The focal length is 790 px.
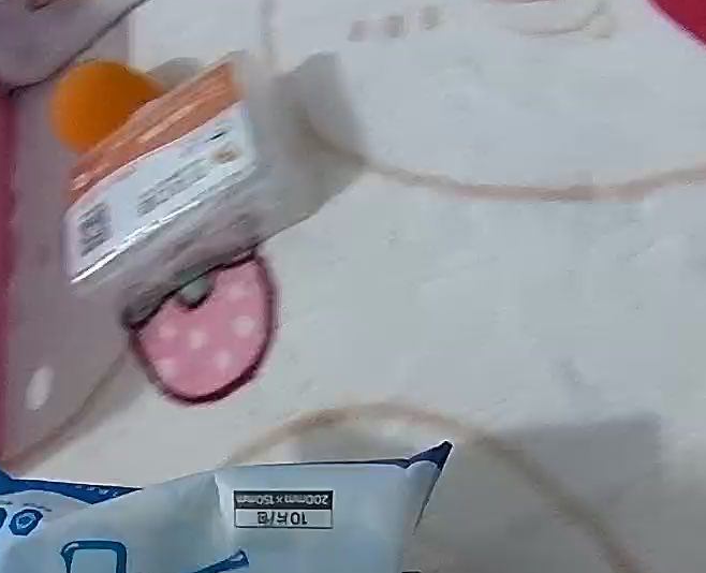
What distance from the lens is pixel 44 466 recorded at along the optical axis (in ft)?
0.92

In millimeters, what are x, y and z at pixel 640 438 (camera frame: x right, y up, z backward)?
(71, -35, -185)

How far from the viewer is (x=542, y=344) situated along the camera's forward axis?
0.21 m

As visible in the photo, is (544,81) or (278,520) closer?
(278,520)

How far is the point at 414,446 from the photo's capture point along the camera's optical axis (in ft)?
0.70

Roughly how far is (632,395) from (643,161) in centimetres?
6.6

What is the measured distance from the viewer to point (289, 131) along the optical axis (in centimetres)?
26.0

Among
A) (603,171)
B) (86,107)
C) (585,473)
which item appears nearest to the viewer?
(585,473)

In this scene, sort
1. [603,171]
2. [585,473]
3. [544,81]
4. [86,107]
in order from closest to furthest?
[585,473]
[603,171]
[544,81]
[86,107]

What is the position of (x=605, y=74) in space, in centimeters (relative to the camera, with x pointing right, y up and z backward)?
(7.6, 6.5, -22.7)

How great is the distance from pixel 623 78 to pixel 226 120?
0.405ft

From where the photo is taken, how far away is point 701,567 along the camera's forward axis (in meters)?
0.17

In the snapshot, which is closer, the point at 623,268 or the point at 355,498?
the point at 355,498

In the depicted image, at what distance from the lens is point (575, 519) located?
7.26 inches

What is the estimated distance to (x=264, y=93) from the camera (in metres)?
0.26

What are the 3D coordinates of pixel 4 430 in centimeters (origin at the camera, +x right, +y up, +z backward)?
(-14.1, -5.6, -30.0)

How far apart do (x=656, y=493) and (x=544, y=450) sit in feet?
0.10

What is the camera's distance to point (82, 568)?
5.50 inches

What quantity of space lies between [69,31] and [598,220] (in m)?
0.26

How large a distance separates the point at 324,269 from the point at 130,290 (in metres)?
0.07

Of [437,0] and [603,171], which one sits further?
[437,0]

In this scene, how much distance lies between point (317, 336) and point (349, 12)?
12.4 centimetres

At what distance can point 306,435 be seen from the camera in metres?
0.23
